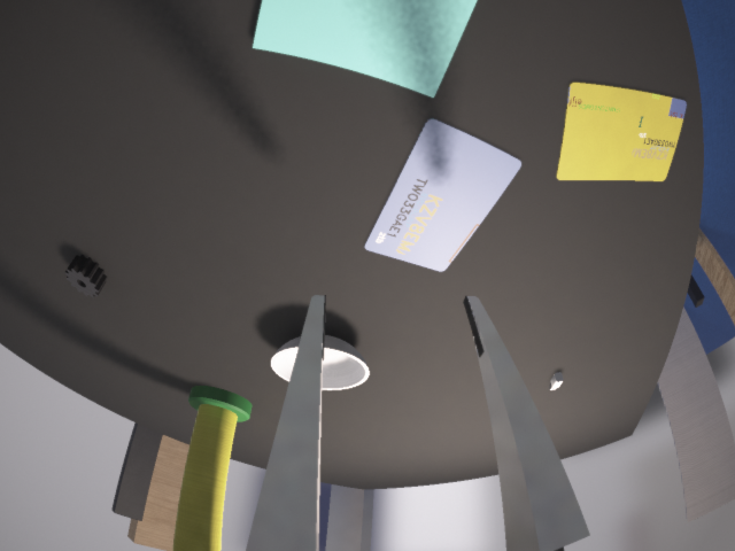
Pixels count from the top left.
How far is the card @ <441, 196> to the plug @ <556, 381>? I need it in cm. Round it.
Around 28cm.
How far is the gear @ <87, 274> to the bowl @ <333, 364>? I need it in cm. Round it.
Around 23cm.
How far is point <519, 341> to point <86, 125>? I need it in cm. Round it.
Around 36cm.
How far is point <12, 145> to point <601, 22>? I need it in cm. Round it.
Around 35cm.
